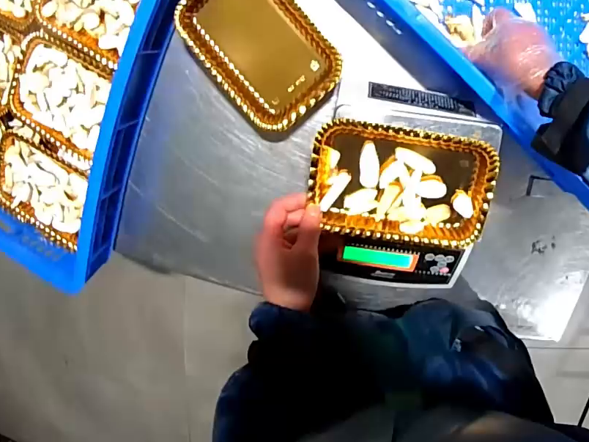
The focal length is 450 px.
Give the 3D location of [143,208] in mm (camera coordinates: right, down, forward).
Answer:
(-217, -10, 621)

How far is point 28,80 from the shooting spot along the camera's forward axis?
0.52 m

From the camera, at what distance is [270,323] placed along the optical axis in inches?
16.20

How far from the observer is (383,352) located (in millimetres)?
468

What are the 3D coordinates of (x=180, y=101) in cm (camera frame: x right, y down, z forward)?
(-15.1, -14.5, 55.5)

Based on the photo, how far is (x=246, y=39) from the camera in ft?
1.57

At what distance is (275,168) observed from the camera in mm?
575

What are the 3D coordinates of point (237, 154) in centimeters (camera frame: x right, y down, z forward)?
(-7.4, -8.3, 57.3)

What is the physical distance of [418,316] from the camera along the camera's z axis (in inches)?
21.06

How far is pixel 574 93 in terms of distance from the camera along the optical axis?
0.32m

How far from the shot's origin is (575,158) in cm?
31.6

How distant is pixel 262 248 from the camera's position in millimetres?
437

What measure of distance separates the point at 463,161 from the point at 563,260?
28.3 cm
